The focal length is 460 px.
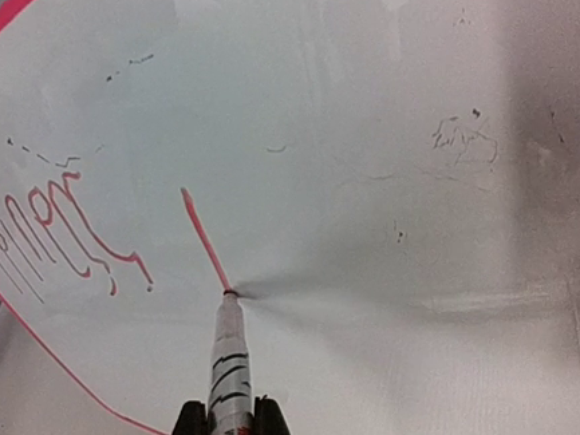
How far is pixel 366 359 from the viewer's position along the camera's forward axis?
143 mm

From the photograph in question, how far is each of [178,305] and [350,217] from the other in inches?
3.61

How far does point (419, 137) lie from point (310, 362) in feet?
0.325

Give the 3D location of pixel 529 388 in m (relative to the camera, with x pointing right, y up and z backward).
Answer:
(0.073, -0.052, -0.121)

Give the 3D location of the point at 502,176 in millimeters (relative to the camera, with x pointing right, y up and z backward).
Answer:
(42, 7, -84)

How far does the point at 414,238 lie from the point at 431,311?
25mm

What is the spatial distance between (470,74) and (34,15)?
10.9 centimetres

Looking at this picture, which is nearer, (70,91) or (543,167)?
(543,167)

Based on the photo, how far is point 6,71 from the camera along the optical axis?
0.404 ft

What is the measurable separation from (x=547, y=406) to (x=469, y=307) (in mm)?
54

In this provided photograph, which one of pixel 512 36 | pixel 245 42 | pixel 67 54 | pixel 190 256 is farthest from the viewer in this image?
pixel 190 256

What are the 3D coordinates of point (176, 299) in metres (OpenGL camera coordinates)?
(-0.042, -0.031, -0.168)

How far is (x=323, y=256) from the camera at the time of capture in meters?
0.119

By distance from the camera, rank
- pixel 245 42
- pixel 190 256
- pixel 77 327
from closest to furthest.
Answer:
pixel 245 42, pixel 190 256, pixel 77 327

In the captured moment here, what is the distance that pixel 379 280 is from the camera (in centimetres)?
11.6

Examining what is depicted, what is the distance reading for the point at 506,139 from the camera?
79mm

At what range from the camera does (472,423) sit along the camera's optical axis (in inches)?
5.74

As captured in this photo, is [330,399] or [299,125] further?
[330,399]

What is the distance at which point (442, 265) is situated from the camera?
10.5 centimetres

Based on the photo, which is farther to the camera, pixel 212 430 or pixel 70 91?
pixel 70 91

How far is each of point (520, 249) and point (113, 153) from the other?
0.111 meters

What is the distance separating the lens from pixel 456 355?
4.87 inches

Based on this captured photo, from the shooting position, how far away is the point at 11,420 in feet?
1.575
